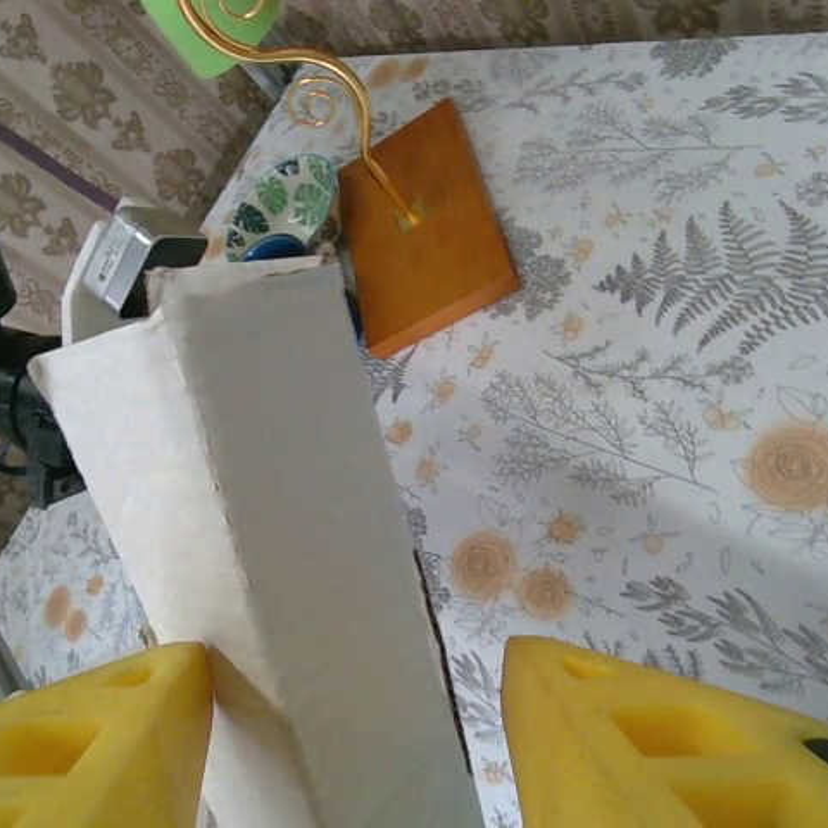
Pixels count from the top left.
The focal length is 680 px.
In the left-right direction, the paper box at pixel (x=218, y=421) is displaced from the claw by 1.6 cm to the left.
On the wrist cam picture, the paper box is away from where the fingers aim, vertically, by 3.8 cm up.
